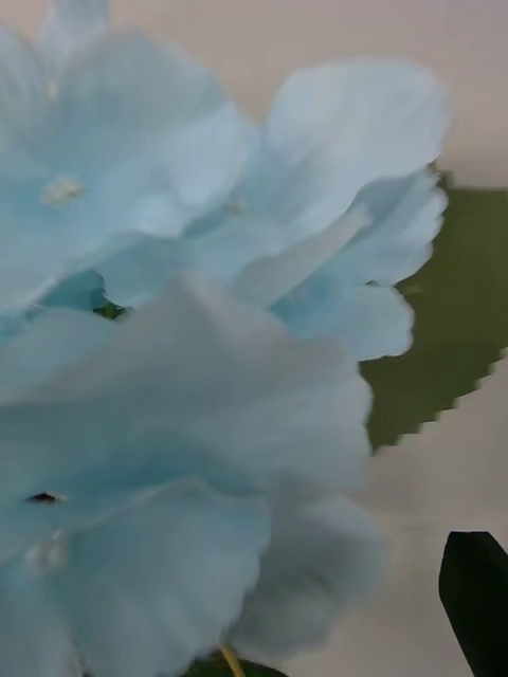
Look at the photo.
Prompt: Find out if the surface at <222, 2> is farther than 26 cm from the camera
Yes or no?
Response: no

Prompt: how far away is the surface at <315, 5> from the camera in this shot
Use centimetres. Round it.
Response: It's about 12 cm away.

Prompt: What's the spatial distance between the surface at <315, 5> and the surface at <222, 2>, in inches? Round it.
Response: Approximately 1 in.

